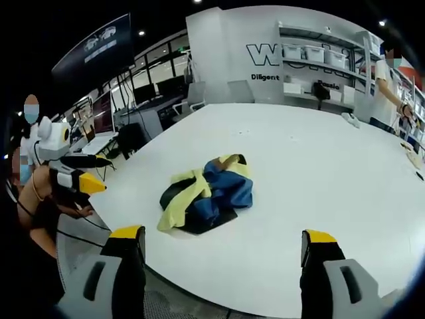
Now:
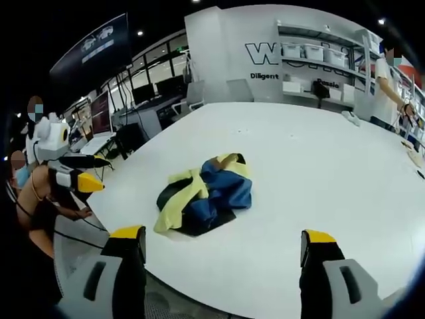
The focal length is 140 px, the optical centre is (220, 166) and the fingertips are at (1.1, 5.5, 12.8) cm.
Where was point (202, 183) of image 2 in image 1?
[205, 183]
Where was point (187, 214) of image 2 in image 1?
[190, 213]
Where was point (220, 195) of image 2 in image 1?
[223, 194]
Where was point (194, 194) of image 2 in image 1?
[197, 193]
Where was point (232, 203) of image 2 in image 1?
[234, 202]
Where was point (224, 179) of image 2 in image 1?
[226, 179]
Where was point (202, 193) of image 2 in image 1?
[205, 193]
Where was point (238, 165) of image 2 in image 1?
[240, 166]
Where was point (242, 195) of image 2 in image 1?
[243, 195]
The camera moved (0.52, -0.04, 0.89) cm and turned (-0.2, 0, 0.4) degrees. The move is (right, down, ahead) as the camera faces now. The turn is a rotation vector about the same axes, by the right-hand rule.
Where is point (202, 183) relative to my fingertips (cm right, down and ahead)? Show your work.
Match in image 1: (205, 183)
Lens distortion: small
Without the rotation = (205, 183) rotated by (0.2, 0, -0.4) degrees = (205, 183)
Disparity in x = 205 − 202 = 3 px, too small to triangulate
Depth ≈ 27.4 cm
Right of the camera = (x − centre x) × depth ÷ focal length = (202 − 220) × 27.4 ÷ 140 = -3.5 cm
Down from the camera = (y − centre y) × depth ÷ focal length = (183 − 166) × 27.4 ÷ 140 = 3.3 cm
Offset = (right, down, depth) − fingertips = (-3.5, 3.3, 27.4) − (1.1, 5.5, 12.8) = (-4.6, -2.2, 14.6) cm
Between the fingers? no
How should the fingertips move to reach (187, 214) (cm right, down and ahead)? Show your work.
Match in image 1: (190, 213)
Lens distortion: small
Without the rotation = (190, 213) rotated by (0.2, 0, -0.4) degrees = (190, 213)
Disparity in x = 190 − 187 = 3 px, too small to triangulate
Depth ≈ 28.1 cm
Right of the camera ≈ -7.0 cm
Down from the camera ≈ 10.1 cm
Offset = (right, down, depth) − fingertips = (-7.0, 10.1, 28.1) − (1.1, 5.5, 12.8) = (-8.1, 4.6, 15.3) cm
Between the fingers? no
